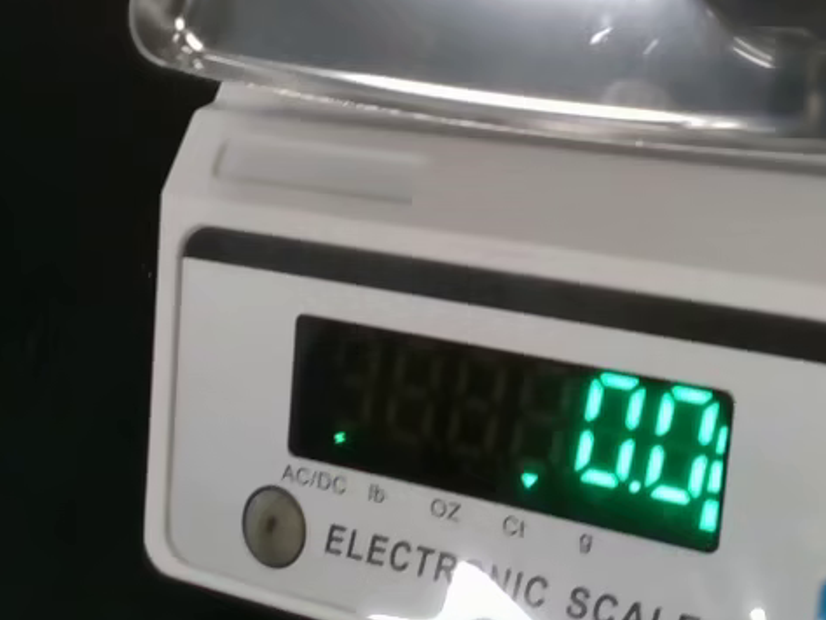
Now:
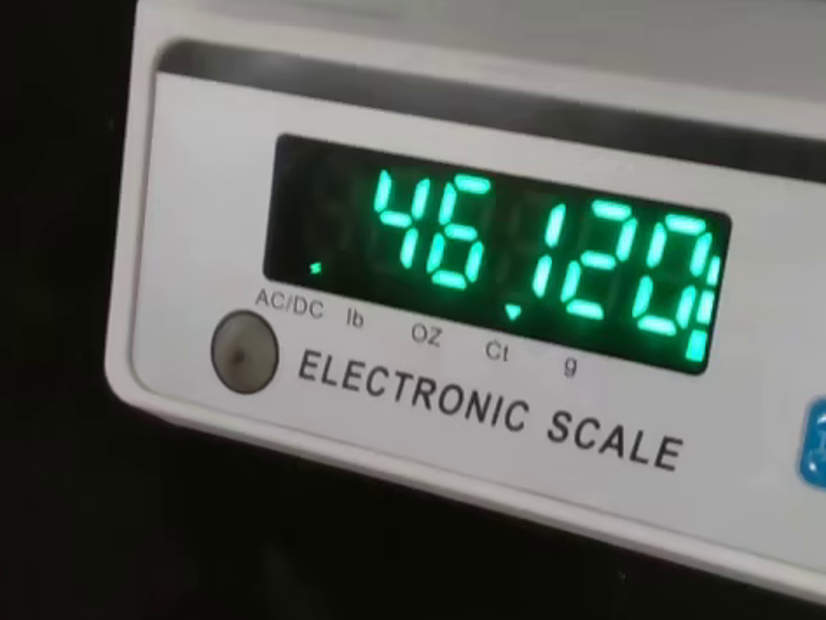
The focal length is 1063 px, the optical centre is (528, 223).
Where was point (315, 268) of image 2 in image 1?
[339, 437]
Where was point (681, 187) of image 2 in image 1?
[684, 366]
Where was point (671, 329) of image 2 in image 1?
[684, 498]
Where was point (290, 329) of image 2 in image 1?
[316, 504]
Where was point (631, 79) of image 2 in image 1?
[630, 261]
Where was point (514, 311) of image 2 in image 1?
[530, 479]
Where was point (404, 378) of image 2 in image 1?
[426, 553]
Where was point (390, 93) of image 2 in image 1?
[401, 276]
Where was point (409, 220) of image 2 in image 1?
[426, 393]
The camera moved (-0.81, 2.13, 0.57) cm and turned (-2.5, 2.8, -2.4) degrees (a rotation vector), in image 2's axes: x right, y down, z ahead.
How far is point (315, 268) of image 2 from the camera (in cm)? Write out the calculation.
Same point in image 1: (339, 437)
Lens distortion: small
With the camera's turn undone = (339, 437) rotated by (2.5, -2.8, 2.4) degrees = (279, 382)
Disparity in y = 382 - 268 = 114 px
Pixels from centre = 382 - 223 = 159 px
Depth = (focal length * move down - pixels from centre * move ahead) / disparity = (1063 * 2.13 - 159 * 0.57) / 114 = (2264.19 - 90.63) / 114 = 2173.56 / 114 = 19.1 cm
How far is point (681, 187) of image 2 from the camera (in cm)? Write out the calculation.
Same point in image 1: (684, 366)
Lens distortion: small
With the camera's turn undone = (684, 366) rotated by (2.5, -2.8, 2.4) degrees = (626, 324)
Disparity in y = 324 - 187 = 137 px
Pixels from centre = 324 - 223 = 101 px
Depth = (focal length * move down - pixels from centre * move ahead) / disparity = (1063 * 2.13 - 101 * 0.57) / 137 = (2264.19 - 57.57) / 137 = 2206.62 / 137 = 16.1 cm
